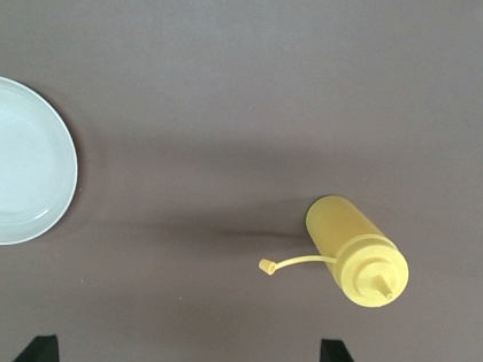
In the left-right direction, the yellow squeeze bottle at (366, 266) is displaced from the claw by 14 centimeters right.
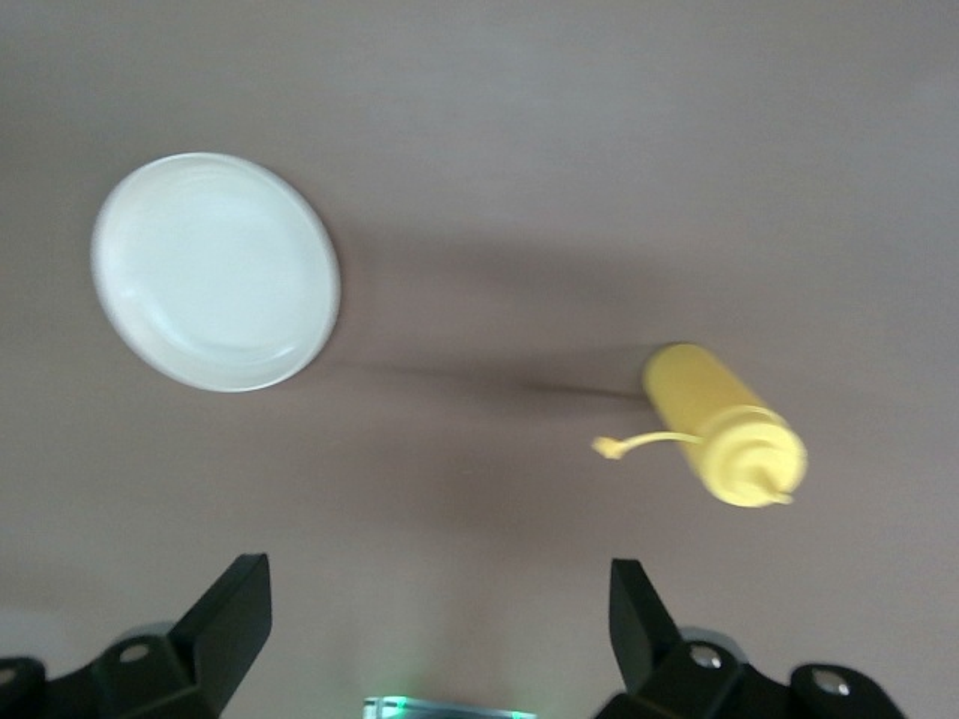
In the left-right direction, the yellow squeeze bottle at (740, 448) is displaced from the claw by 17 centimeters right.
